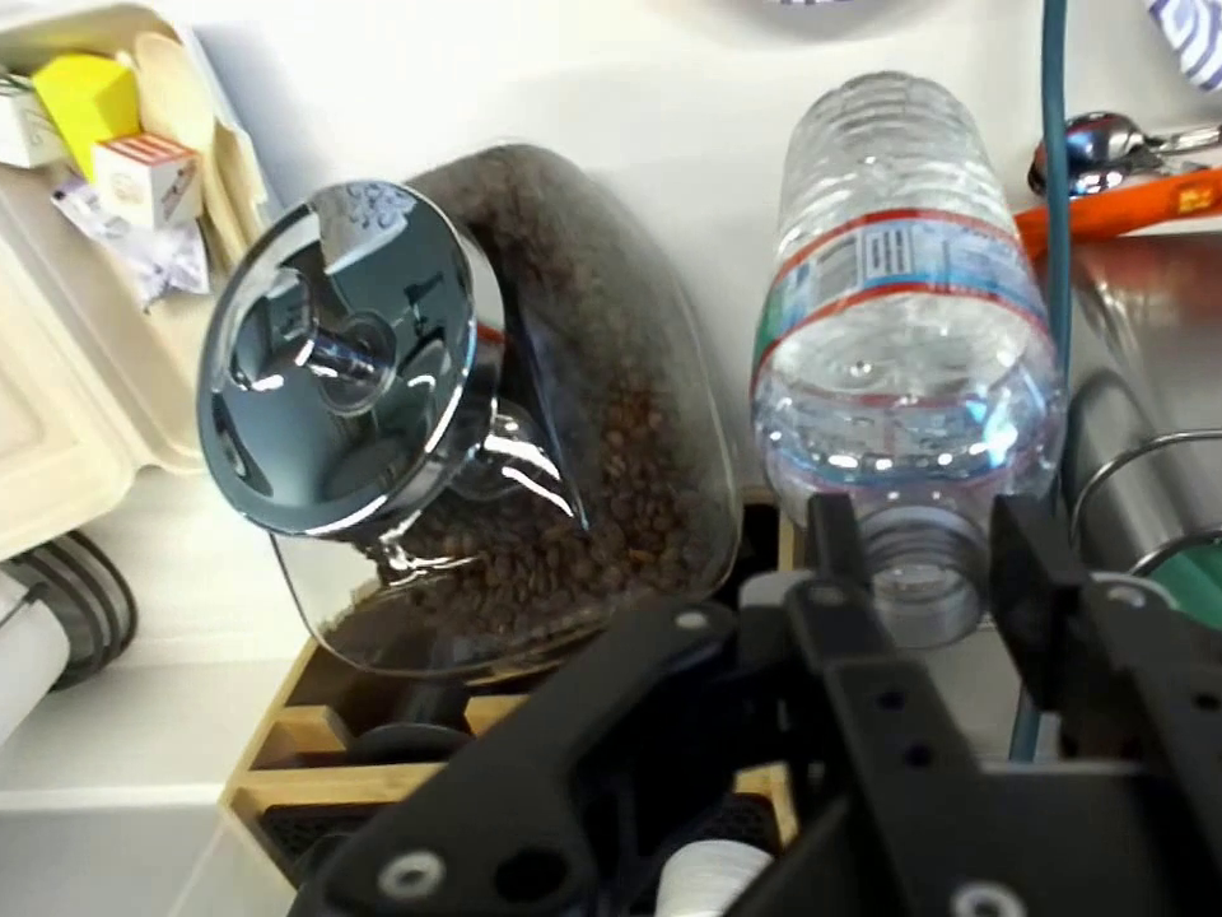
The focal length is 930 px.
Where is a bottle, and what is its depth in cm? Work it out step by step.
Pixel: (909, 377)
Opposite edges: (751, 399), (1047, 322)
Apparent span = √((1047 - 751)² + (399 - 322)²) = 306 px
Real span ≈ 6.3 cm
Depth = focal length · real span / apparent span = 930 · 6.3 / 306 = 19.1 cm
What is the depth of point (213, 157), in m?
0.42
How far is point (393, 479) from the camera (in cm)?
29.9
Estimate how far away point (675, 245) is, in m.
0.46
